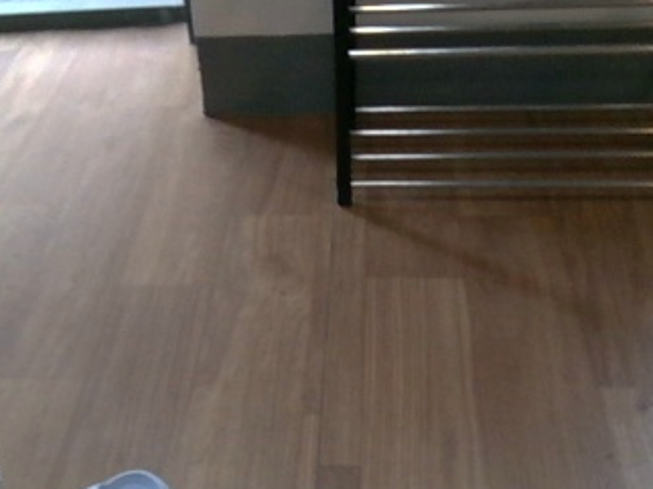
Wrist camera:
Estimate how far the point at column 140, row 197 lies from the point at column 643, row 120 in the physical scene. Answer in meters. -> About 0.631 meters
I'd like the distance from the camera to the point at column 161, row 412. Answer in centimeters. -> About 71.9 centimeters
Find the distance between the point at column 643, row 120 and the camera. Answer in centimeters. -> About 104.3 centimeters
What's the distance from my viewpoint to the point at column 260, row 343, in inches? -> About 30.9 inches
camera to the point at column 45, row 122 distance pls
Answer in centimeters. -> About 114.4 centimeters
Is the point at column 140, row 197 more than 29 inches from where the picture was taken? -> Yes
